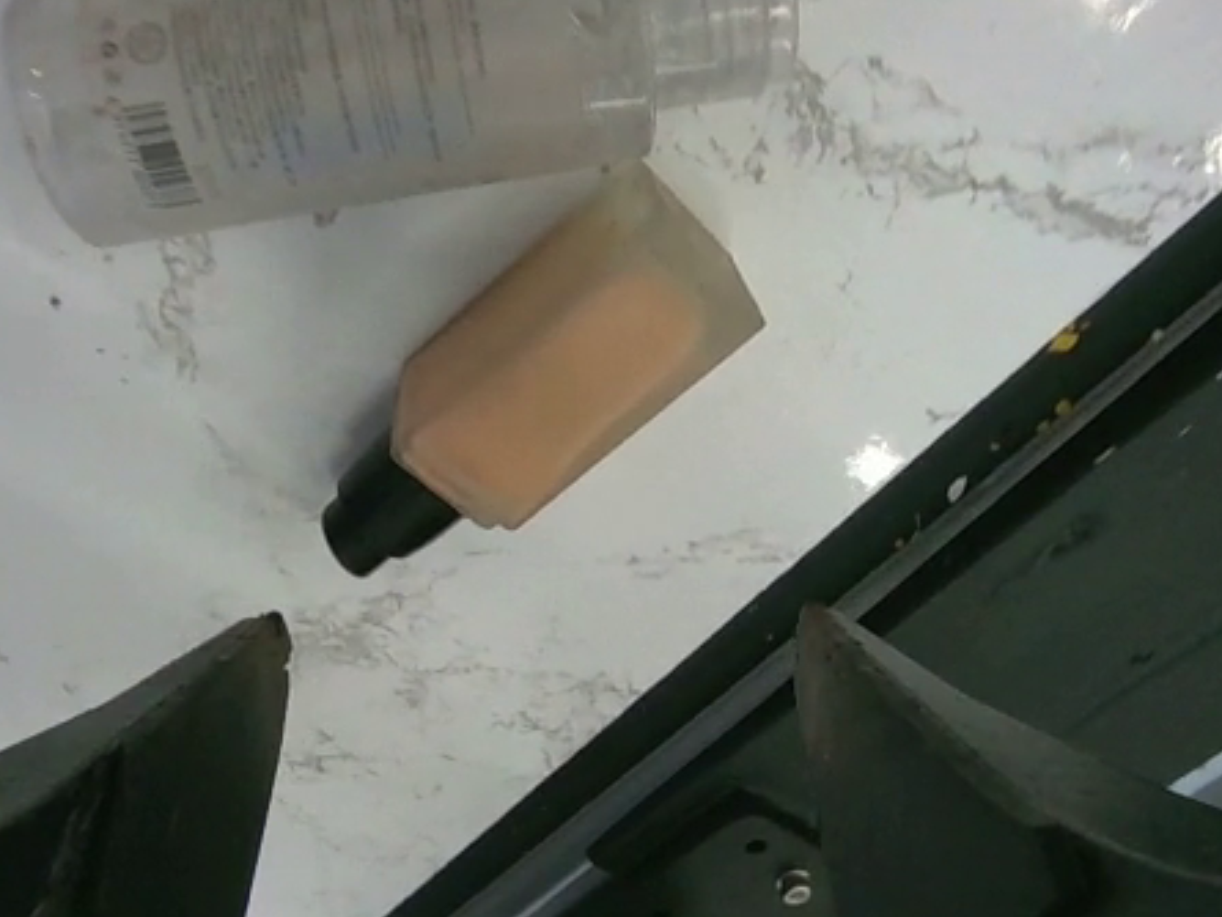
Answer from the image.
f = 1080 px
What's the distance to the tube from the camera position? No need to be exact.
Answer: about 8 inches
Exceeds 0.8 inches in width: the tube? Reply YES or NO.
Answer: YES
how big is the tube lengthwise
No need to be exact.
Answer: about 4 inches
